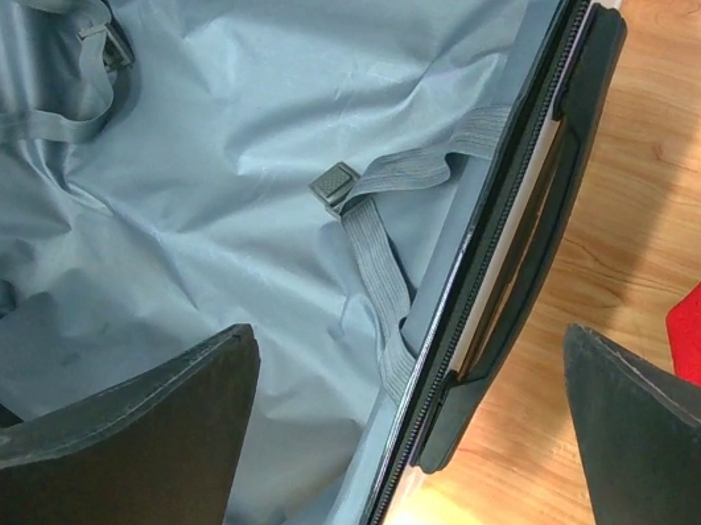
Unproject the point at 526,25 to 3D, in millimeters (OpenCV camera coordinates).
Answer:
(73, -98, 229)

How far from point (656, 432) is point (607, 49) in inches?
7.07

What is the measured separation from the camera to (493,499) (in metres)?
0.320

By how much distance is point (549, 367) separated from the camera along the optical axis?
30.5cm

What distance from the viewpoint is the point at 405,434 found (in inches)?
8.90

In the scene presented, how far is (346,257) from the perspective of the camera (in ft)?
1.088

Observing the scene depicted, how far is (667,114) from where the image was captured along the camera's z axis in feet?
0.904

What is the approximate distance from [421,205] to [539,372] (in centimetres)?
11.4

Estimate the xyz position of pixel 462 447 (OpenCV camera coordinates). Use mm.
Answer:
(67, 110, 328)

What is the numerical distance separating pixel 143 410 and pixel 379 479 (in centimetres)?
16.0

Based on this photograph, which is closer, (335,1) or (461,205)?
(461,205)

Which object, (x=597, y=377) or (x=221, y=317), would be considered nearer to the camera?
(x=597, y=377)

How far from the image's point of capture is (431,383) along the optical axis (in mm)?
216

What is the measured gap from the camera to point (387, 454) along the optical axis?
0.229 metres

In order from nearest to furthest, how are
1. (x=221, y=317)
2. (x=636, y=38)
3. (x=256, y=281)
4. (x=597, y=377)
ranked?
(x=597, y=377) < (x=636, y=38) < (x=256, y=281) < (x=221, y=317)

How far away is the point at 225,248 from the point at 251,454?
5.03 inches

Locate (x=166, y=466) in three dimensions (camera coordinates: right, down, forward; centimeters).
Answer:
(-3.1, 3.5, 9.9)

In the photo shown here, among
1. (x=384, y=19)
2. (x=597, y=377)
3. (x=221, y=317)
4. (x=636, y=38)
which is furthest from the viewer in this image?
(x=221, y=317)

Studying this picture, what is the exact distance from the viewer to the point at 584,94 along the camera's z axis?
21.8 centimetres

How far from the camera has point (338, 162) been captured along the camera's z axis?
0.344m

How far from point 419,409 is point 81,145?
336 mm

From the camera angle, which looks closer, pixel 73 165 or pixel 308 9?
pixel 308 9

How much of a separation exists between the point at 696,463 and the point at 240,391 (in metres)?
0.099
